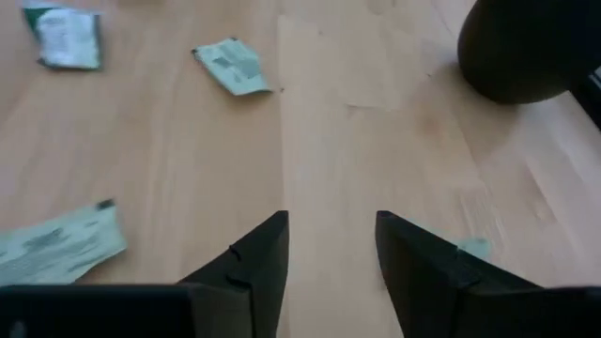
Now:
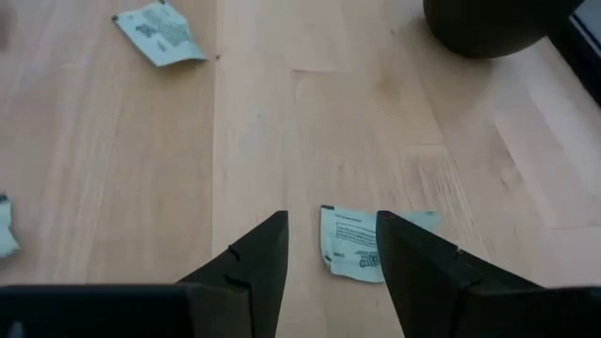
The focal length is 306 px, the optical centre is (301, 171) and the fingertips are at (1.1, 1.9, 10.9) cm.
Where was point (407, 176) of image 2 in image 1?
[450, 207]
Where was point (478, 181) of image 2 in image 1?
[514, 215]
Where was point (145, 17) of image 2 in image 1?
[221, 51]
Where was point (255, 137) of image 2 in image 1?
[317, 164]
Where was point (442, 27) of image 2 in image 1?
[474, 72]
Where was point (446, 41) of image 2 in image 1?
[477, 87]
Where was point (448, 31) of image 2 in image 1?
[479, 76]
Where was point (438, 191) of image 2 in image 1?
[478, 221]
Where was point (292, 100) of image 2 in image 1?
[347, 132]
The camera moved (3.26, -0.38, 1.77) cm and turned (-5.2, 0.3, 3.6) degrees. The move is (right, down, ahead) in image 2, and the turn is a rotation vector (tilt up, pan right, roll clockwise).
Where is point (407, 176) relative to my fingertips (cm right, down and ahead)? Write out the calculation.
Same point in image 1: (450, 207)
Lens distortion: small
With the camera's turn undone = (450, 207) rotated by (5.2, -0.3, -3.6) degrees = (448, 170)
Disparity in x = 448 - 407 = 41 px
Pixels from centre = 448 - 301 = 147 px
Depth = (focal length · move right - pixels from centre · move ahead) / disparity = (306 · 3.26 - 147 · 1.77) / 41 = (997.56 - 260.19) / 41 = 737.37 / 41 = 18.0 cm
Right of the camera = (x - centre x) · depth / focal length = (407 - 301) · 18.0 / 306 = 6.2 cm
Down from the camera = (y - centre y) · depth / focal length = (176 - 171) · 18.0 / 306 = 0.3 cm
From the fingertips = (right, down, depth) - fingertips = (6.2, 0.3, 18.0) - (1.1, 1.9, 10.9) = (5.1, -1.6, 7.1) cm
Would the fingertips close on that exact spot? no
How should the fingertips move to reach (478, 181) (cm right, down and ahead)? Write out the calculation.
Same point in image 1: (514, 215)
Lens distortion: small
With the camera's turn undone = (514, 215) rotated by (5.2, -0.3, -3.6) degrees = (512, 174)
Disparity in x = 512 - 478 = 34 px
Pixels from centre = 512 - 301 = 211 px
Depth = (focal length · move right - pixels from centre · move ahead) / disparity = (306 · 3.26 - 211 · 1.77) / 34 = (997.56 - 373.47) / 34 = 624.09 / 34 = 18.4 cm
Right of the camera = (x - centre x) · depth / focal length = (478 - 301) · 18.4 / 306 = 10.6 cm
Down from the camera = (y - centre y) · depth / focal length = (181 - 171) · 18.4 / 306 = 0.6 cm
From the fingertips = (right, down, depth) - fingertips = (10.6, 0.6, 18.4) - (1.1, 1.9, 10.9) = (9.5, -1.3, 7.5) cm
Would the fingertips close on that exact spot? no
